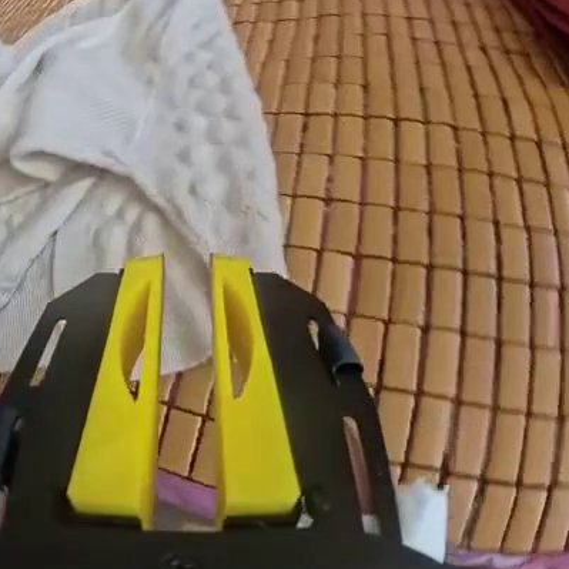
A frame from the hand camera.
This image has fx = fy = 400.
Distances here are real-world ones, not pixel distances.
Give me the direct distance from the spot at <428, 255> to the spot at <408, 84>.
15.4 cm
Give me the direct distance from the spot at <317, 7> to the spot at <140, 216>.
29.6 cm
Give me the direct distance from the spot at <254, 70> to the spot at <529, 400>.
33.1 cm
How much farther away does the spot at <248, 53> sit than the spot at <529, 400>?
13.1 cm
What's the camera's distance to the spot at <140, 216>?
26.2 cm
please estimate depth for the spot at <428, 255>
25.2 cm
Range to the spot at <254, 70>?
33.3 cm
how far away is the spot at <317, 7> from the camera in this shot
36.3 cm
